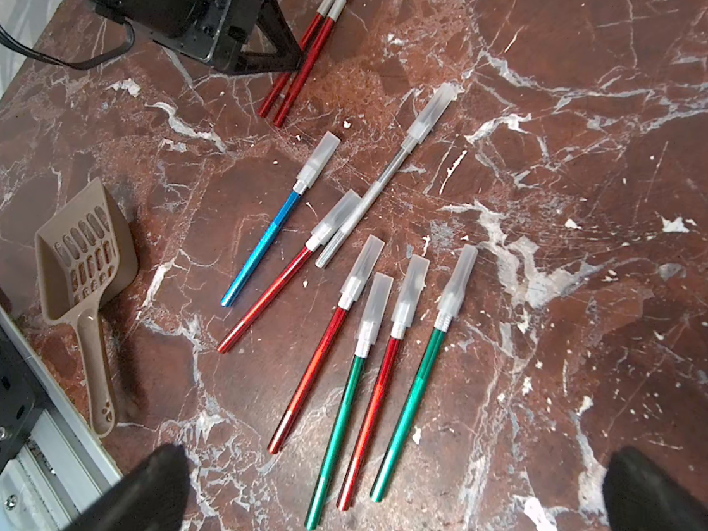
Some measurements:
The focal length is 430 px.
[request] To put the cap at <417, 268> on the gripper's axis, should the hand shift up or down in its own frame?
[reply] In the gripper's frame, pointing straight at the cap at <417, 268> requires the gripper to move down.
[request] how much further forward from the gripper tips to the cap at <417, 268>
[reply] The approach-axis offset between the TCP and the cap at <417, 268> is 15.8 cm.
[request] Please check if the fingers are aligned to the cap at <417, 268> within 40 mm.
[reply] no
